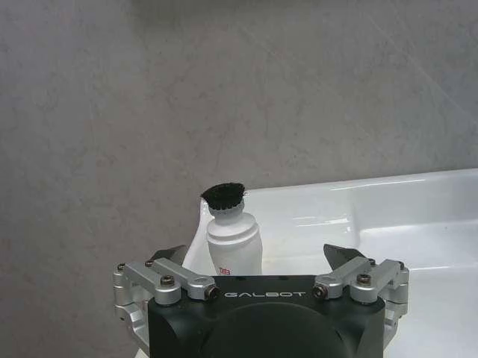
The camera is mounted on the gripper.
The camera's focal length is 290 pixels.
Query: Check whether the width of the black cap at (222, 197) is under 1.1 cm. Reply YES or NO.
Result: NO
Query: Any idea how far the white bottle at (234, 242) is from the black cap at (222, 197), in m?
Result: Around 0.03 m
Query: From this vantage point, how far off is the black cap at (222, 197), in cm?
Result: Around 20 cm
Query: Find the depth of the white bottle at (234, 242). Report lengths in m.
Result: Around 0.20 m
